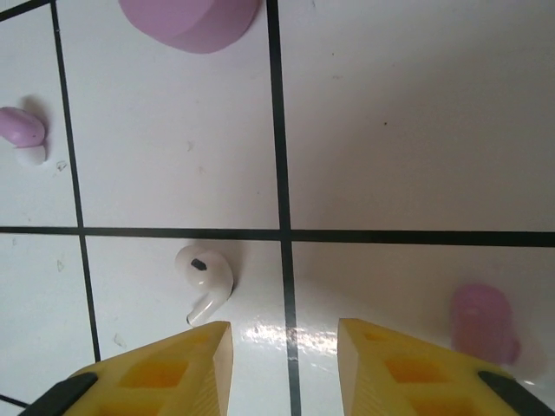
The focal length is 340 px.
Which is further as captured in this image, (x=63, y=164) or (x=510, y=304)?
(x=63, y=164)

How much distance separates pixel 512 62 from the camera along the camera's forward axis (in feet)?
0.273

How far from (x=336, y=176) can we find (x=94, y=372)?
0.256ft

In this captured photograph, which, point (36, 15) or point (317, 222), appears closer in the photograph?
point (317, 222)

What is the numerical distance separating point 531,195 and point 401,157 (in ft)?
0.107

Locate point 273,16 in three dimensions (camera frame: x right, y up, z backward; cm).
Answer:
(-0.1, 6.1, -10.6)

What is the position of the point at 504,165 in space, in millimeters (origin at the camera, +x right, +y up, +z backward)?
(58, 12, -87)

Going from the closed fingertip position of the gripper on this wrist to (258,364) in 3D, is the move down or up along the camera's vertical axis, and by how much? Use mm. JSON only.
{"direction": "down", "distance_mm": 21}

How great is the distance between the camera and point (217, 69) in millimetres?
116

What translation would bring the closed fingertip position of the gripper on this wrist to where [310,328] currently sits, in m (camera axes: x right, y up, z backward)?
(0.009, -0.005, -0.021)

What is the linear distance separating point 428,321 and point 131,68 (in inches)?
5.36

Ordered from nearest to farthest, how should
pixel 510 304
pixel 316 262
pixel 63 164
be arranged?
pixel 510 304 < pixel 316 262 < pixel 63 164

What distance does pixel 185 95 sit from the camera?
0.122 metres

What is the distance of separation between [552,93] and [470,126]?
18 mm

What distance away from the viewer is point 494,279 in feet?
0.297

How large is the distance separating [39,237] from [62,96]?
0.070 metres

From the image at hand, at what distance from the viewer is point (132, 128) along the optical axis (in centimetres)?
13.4

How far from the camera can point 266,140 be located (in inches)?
4.41

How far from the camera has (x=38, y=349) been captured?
0.179 metres

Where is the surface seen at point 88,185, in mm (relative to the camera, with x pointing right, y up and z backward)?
(-82, 11, -148)

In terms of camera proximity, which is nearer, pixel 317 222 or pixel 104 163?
pixel 317 222

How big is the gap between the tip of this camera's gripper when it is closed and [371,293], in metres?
0.031

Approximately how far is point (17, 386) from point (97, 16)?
0.199 m

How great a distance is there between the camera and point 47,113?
0.153m

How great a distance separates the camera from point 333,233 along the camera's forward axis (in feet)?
0.351

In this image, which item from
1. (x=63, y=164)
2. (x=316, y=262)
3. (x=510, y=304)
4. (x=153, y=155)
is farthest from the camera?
(x=63, y=164)

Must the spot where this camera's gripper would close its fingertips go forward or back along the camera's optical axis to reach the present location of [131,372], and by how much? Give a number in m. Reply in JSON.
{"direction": "back", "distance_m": 0.026}
